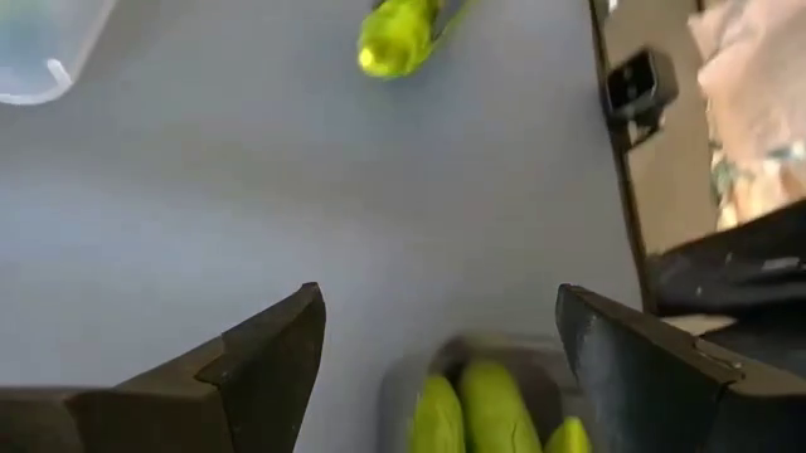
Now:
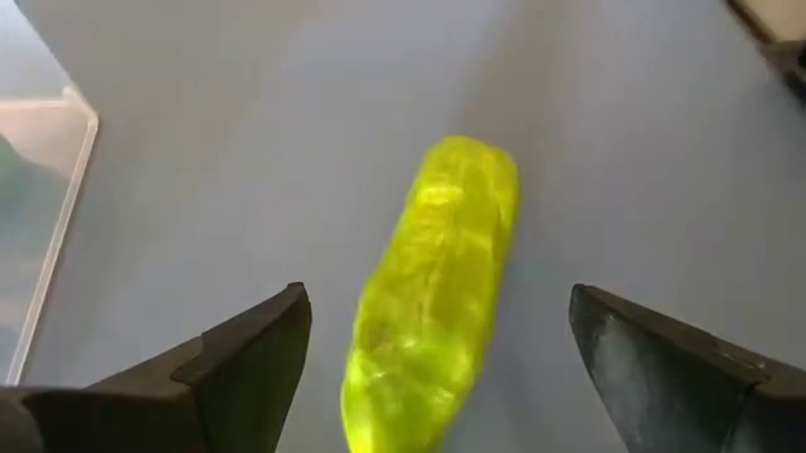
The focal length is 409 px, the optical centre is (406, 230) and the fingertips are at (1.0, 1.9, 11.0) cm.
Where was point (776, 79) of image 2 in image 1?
[599, 100]
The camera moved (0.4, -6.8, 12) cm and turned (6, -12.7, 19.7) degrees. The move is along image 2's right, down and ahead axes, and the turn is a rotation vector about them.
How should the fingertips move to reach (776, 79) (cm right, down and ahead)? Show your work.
Same point in image 1: (599, 100)
Lens distortion: small
Corrected for the turn = (599, 100) rotated by (-6, 12.7, -19.7) degrees = (656, 54)
Disparity in x = 656 - 776 = -120 px
Pixels from centre = 656 - 406 = 250 px
Depth = (focal length · move right - pixels from centre · move ahead) / disparity = (409 · 0.4 - 250 · 12) / (-120) = (163.6 - 3000) / (-120) = -2836.4 / (-120) = 23.6 cm
Right of the camera ≈ 21.6 cm
Down from the camera ≈ -8.9 cm
Offset = (right, down, depth) - fingertips = (21.6, -8.9, 23.6) - (1.0, 1.9, 11.0) = (20.6, -10.8, 12.6) cm
Would closing now pinch that exact spot? no
